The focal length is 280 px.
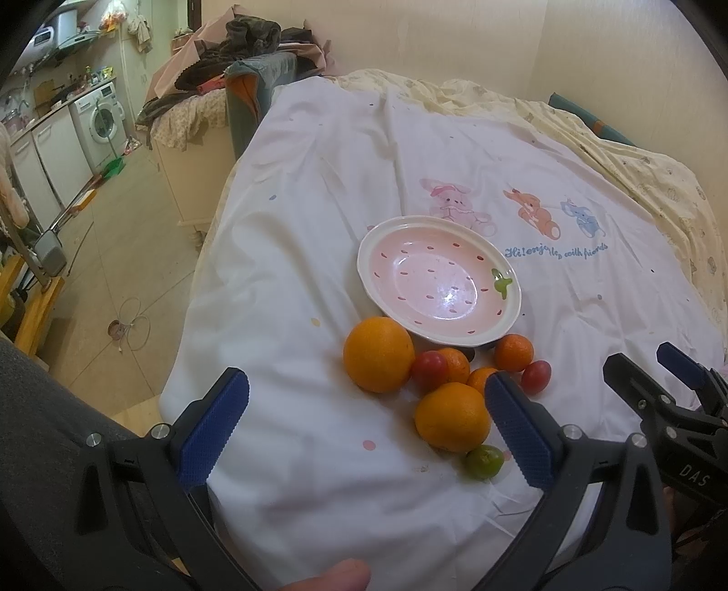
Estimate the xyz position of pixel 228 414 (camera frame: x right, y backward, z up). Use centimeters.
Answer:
(-5.0, -8.6, -4.5)

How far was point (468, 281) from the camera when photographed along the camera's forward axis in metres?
0.34

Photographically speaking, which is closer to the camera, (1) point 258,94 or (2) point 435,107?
(1) point 258,94

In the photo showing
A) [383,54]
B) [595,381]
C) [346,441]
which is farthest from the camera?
[383,54]

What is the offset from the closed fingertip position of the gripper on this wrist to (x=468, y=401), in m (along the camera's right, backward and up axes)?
(0.077, -0.059, -0.047)

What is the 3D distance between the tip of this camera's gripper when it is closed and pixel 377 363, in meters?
0.08

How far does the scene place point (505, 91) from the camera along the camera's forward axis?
4.113ft

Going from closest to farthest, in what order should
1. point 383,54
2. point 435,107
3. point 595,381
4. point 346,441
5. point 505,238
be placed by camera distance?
point 346,441, point 595,381, point 505,238, point 435,107, point 383,54

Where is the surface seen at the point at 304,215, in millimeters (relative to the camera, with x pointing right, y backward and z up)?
(-77, -335, 95)

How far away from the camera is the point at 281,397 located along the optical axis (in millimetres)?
205

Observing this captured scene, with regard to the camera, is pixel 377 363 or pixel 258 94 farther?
pixel 258 94

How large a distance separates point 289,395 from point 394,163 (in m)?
0.41

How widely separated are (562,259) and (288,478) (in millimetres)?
476

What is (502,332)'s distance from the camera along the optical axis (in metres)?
0.26

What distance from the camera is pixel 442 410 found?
7.42 inches

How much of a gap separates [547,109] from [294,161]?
53.17 inches

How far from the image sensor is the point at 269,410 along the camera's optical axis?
195 millimetres

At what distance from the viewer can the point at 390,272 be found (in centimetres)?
33.0

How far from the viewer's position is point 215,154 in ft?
2.20

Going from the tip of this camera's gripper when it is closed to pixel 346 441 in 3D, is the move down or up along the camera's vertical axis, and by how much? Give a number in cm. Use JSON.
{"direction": "down", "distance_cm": 7.9}

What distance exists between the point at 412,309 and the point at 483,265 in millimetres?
129

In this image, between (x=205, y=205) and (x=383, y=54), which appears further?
(x=383, y=54)

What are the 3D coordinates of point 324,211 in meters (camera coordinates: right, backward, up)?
(-0.056, -0.362, 0.108)

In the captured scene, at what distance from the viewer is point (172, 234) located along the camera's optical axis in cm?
100.1

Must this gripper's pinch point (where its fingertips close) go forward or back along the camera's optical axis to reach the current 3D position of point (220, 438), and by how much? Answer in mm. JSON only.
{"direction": "back", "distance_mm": 53}

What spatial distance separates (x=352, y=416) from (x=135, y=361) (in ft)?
2.91

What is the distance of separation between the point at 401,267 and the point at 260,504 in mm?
290
